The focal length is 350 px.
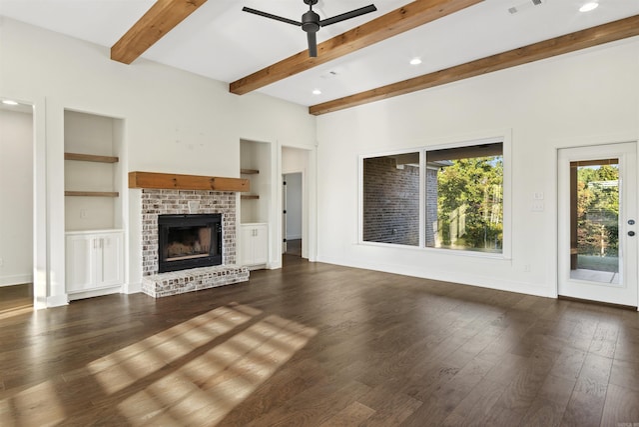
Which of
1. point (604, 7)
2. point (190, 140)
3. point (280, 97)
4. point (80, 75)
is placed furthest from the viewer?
point (280, 97)

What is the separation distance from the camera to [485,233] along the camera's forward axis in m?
5.46

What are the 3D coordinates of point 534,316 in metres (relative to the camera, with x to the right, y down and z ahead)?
(2.43, 1.16, 3.97)

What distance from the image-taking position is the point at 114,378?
8.30ft

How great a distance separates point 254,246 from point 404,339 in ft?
13.1

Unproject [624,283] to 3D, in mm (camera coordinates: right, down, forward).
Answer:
(3746, 858, 4309)

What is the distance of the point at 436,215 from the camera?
239 inches

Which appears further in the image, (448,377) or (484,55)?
(484,55)

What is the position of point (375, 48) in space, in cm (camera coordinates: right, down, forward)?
(76, -221, 471)

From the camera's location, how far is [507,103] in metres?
5.12

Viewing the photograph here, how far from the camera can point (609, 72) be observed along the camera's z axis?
4.32 metres

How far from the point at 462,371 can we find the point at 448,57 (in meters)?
4.17

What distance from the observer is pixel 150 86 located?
206 inches

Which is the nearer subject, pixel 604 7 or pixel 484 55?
pixel 604 7

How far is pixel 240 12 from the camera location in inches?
152

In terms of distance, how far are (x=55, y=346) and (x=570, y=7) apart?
603 cm

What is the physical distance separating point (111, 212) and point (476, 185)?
565cm

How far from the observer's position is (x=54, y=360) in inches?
111

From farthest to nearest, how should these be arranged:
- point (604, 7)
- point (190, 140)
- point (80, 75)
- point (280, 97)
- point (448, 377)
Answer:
point (280, 97), point (190, 140), point (80, 75), point (604, 7), point (448, 377)

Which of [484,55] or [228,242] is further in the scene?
[228,242]

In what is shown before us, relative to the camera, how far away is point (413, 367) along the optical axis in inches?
107

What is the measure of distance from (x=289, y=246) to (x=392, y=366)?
779cm

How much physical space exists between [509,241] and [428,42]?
3012 mm
